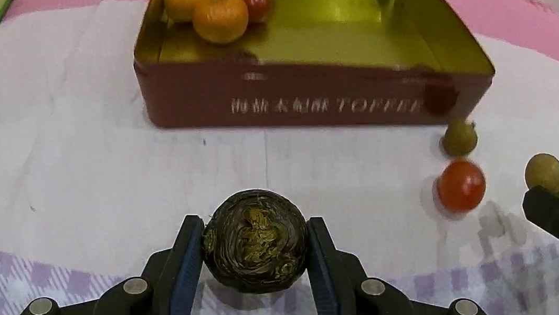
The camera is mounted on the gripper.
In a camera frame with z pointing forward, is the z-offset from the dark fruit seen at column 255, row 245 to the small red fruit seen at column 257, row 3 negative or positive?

positive

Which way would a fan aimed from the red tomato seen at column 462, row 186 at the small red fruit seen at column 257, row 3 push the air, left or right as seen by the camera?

left

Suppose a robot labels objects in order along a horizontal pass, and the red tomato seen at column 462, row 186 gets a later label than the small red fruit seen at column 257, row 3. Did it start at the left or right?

left

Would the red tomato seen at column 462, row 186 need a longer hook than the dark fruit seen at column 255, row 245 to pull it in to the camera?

yes

